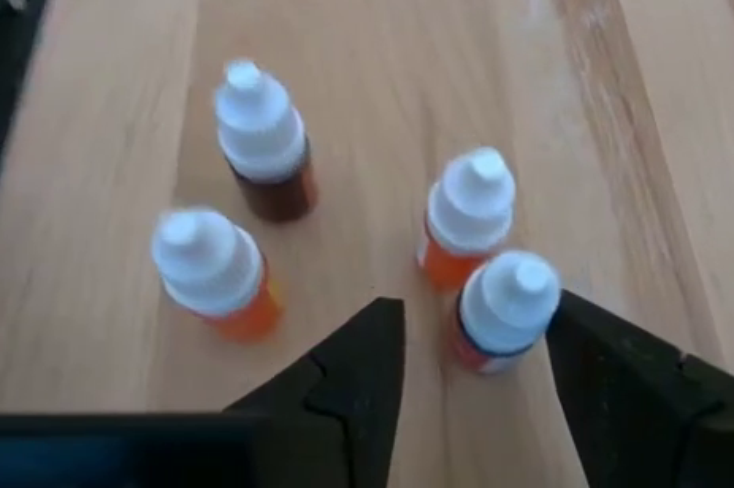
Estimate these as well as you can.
What's the small bottle near (260, 125)'s width?
0.017 m.
distance from camera to the small bottle near (260, 125)?
[A] 0.100 m [B] 0.034 m [C] 0.059 m
[A]
